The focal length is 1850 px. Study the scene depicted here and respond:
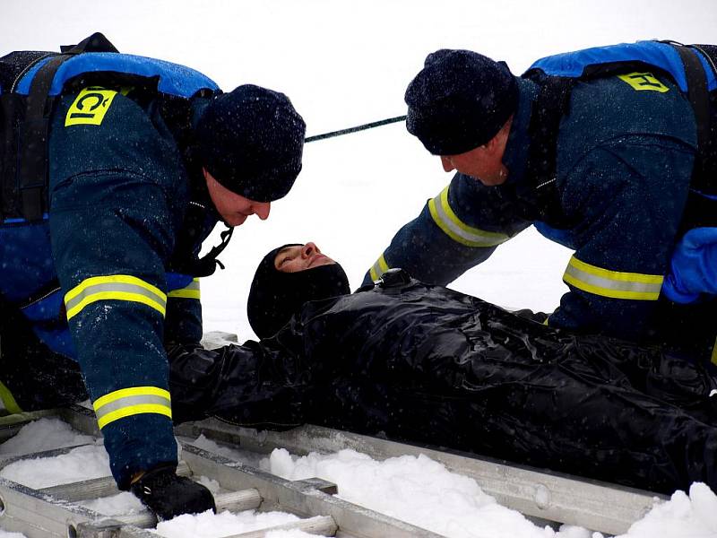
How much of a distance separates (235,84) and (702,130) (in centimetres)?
2028

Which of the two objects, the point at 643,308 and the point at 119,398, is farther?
the point at 643,308

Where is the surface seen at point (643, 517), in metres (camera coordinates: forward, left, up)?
(4.04, -0.62, -0.54)

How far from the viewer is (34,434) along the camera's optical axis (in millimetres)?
6191

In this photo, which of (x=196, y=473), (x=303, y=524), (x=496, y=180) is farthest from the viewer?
(x=496, y=180)

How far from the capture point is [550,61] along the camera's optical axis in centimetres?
648

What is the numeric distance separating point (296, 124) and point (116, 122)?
51cm

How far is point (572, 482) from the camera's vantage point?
429 centimetres

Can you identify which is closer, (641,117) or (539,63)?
(641,117)

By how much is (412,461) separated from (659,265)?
113 cm

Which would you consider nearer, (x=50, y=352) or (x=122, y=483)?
(x=122, y=483)

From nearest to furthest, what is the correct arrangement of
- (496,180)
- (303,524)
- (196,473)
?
(303,524) < (196,473) < (496,180)

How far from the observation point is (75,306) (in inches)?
180

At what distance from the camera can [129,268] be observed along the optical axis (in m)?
4.57

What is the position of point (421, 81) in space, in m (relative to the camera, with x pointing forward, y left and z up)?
(5.96, -0.20, 0.61)

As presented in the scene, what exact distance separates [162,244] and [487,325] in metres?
1.01

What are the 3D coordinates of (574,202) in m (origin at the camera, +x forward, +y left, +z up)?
(5.71, -0.67, 0.21)

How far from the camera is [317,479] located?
4.74 m

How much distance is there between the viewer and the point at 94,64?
545cm

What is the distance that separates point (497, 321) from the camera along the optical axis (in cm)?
539

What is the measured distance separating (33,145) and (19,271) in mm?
467

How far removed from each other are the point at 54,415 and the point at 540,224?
1.88m

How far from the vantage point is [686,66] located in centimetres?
593
